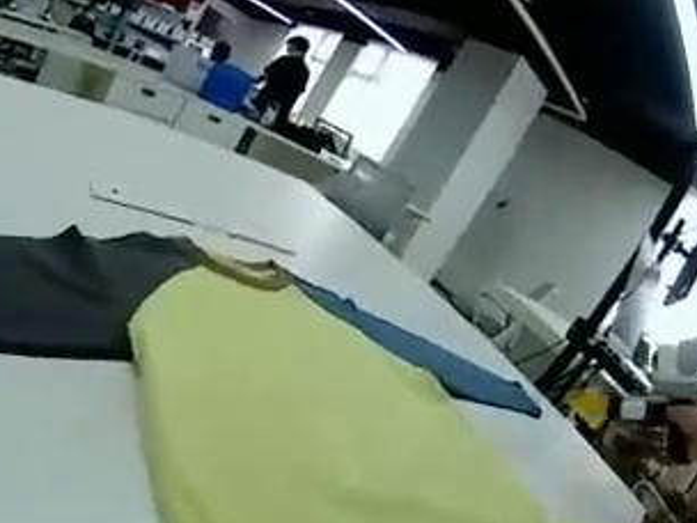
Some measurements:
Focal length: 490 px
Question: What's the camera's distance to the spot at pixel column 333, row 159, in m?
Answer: About 3.25 metres.

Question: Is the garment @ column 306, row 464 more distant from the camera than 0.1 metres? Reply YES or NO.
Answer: YES.

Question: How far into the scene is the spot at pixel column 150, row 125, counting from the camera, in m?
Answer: It's roughly 1.00 metres from the lens.

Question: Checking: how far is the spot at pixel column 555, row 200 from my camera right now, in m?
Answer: Approximately 4.85 metres.

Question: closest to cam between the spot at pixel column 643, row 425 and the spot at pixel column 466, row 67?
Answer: The closer one is the spot at pixel column 643, row 425.

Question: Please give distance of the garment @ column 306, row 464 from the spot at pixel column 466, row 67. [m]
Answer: ~4.83 metres

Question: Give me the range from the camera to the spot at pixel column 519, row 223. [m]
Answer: Around 5.05 metres.

